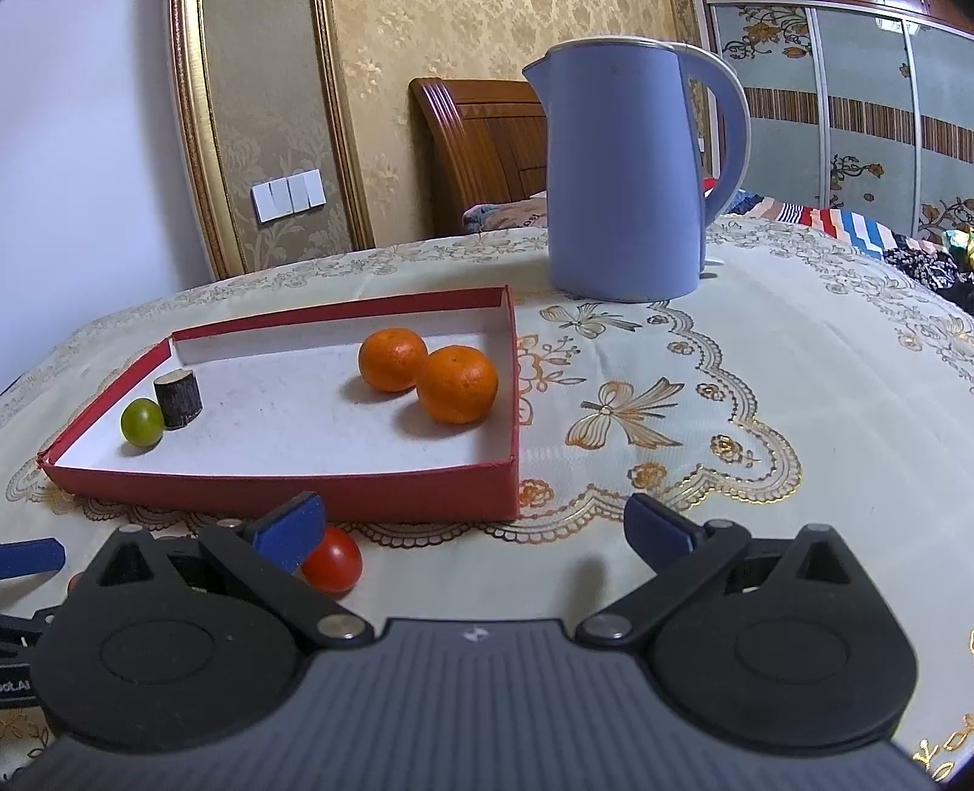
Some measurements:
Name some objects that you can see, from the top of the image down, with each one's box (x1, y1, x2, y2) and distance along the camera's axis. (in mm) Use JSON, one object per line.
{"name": "blue pitcher", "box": [523, 36, 750, 302], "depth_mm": 337}
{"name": "brown wooden headboard", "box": [410, 78, 547, 235], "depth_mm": 1195}
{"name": "white light switch", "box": [302, 169, 326, 207], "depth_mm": 970}
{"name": "white light switch", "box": [287, 173, 310, 212], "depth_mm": 929}
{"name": "white light switch", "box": [270, 178, 293, 217], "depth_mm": 904}
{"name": "white light switch", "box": [251, 183, 281, 222], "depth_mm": 898}
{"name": "red and white box", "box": [38, 288, 519, 523], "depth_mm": 277}
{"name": "orange fruit", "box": [358, 327, 427, 393], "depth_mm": 265}
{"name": "orange fruit", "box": [416, 345, 499, 425], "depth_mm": 227}
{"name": "black cylinder", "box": [153, 369, 202, 430], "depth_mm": 273}
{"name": "green grape", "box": [121, 398, 164, 448], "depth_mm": 247}
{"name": "red tomato", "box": [302, 526, 363, 595], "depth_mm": 150}

